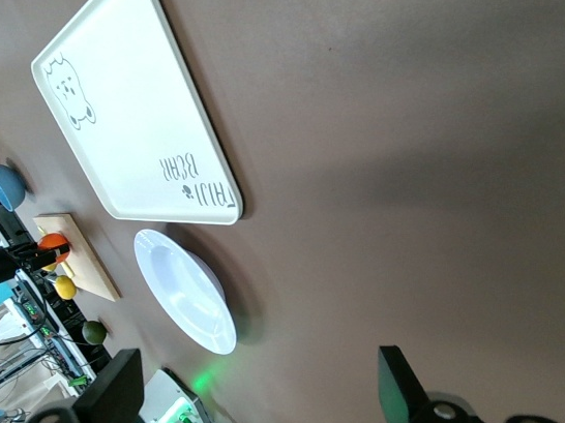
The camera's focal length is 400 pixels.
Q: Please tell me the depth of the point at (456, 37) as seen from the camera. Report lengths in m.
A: Roughly 0.214 m from the viewpoint.
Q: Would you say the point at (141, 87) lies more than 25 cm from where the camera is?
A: Yes
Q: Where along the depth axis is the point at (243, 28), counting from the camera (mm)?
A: That's 310 mm.
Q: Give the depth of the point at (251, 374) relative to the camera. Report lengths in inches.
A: Looks like 25.9 in.
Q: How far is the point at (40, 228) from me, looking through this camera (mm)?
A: It's about 1138 mm away.
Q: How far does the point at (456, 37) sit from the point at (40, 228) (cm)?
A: Roughly 121.8 cm in a straight line.
